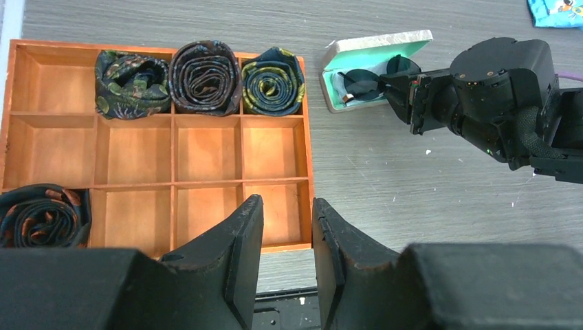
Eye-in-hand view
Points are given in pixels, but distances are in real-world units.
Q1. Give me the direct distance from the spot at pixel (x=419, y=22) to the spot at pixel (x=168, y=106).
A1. 463mm

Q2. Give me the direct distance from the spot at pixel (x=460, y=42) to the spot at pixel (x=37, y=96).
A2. 675mm

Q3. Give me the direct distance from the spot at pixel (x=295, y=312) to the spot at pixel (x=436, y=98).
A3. 329mm

